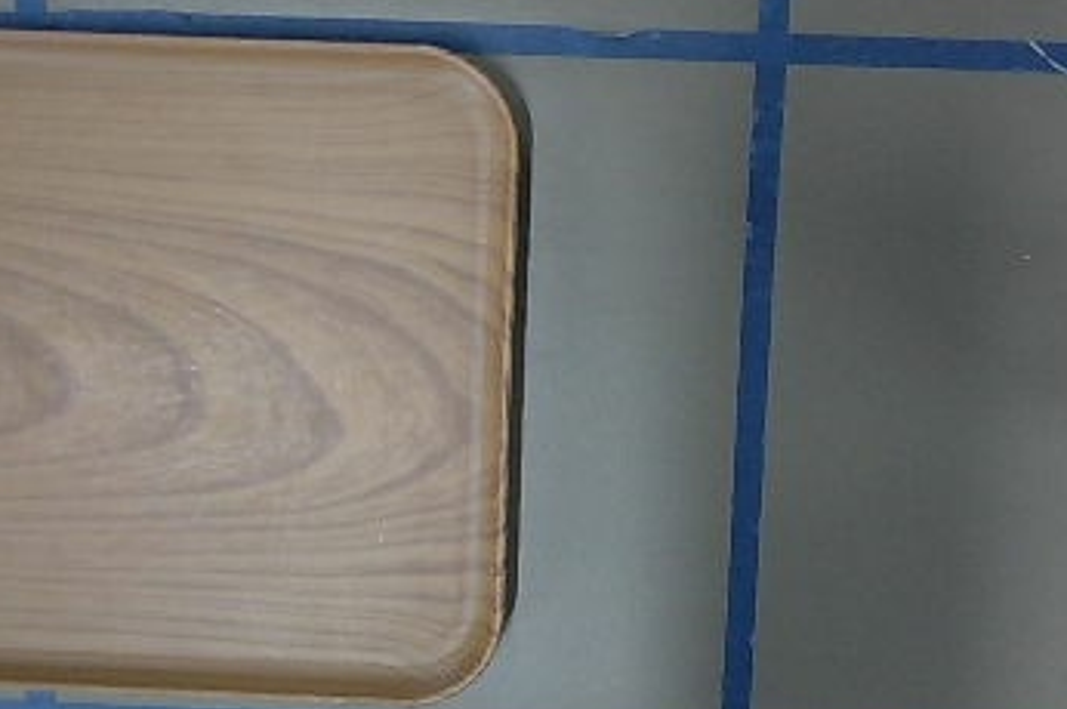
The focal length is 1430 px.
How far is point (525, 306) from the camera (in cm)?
48.5
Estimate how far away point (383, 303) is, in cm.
48.4
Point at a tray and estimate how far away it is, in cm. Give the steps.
Pixel: (23, 356)
Opposite edges: (29, 682), (55, 36)
Size in pixels = √((55 − 29)² + (682 − 36)²) = 647 px
Actual size ≈ 22.6 cm
Depth = focal length × actual size / size in pixels = 1430 × 22.6 / 647 = 50.0 cm
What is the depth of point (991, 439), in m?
0.49
